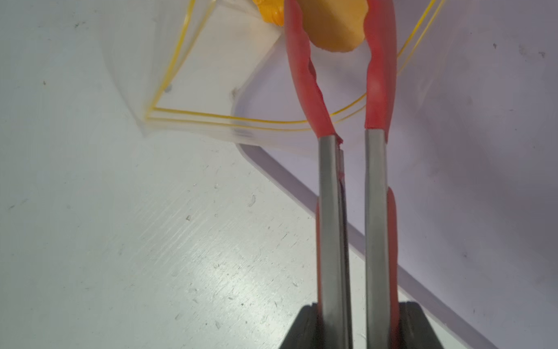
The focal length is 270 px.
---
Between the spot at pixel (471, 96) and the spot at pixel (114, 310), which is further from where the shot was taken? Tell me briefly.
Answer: The spot at pixel (114, 310) sits farther back.
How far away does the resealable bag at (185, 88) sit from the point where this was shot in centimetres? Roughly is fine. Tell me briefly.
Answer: Looks like 22 cm.
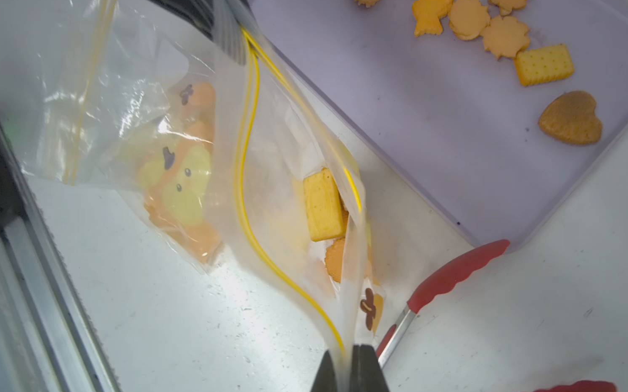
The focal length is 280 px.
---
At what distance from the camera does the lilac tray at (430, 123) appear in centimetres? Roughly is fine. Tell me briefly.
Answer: The lilac tray at (430, 123) sits about 28 cm away.
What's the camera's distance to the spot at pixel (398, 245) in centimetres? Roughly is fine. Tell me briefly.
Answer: The camera is 26 cm from the spot at pixel (398, 245).
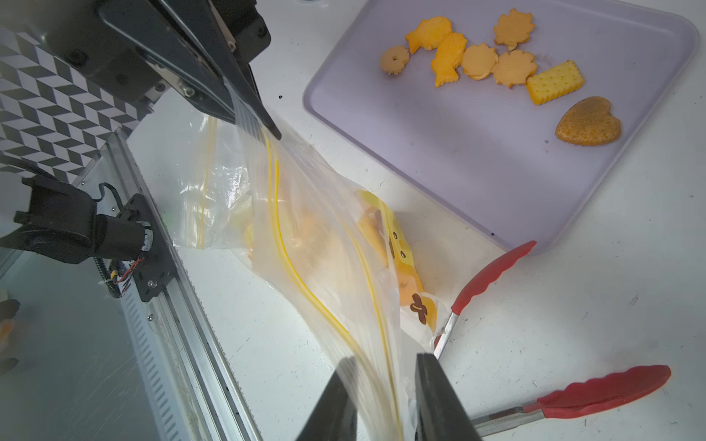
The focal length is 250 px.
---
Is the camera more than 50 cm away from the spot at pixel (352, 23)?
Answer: no
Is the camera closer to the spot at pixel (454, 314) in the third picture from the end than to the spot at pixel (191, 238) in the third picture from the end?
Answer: yes
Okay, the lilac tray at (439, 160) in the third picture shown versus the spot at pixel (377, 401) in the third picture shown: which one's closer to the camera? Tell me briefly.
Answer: The spot at pixel (377, 401) in the third picture shown, by the look of it.
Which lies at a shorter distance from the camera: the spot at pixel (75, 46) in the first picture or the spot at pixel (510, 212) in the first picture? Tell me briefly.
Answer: Pretty sure it's the spot at pixel (510, 212) in the first picture.
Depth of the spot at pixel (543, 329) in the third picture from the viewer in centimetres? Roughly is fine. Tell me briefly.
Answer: Estimated at 22 cm.
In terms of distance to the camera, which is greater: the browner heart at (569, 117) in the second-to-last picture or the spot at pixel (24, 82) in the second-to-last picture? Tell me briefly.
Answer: I think the spot at pixel (24, 82) in the second-to-last picture.
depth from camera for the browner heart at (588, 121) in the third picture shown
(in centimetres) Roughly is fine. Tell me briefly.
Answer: The camera is 24 cm from the browner heart at (588, 121) in the third picture shown.
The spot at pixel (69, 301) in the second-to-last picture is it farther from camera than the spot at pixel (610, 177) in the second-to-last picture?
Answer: yes
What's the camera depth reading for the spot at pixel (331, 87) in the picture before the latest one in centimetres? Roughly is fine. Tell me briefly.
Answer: Estimated at 30 cm.
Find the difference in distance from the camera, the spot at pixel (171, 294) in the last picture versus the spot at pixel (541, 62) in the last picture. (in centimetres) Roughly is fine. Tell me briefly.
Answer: Around 11 cm deeper.
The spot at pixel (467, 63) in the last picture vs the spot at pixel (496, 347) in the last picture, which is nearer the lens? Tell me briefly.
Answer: The spot at pixel (496, 347) in the last picture is closer to the camera.
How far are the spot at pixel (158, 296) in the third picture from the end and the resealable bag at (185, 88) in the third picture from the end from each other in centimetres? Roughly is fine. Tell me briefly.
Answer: That's roughly 14 cm.
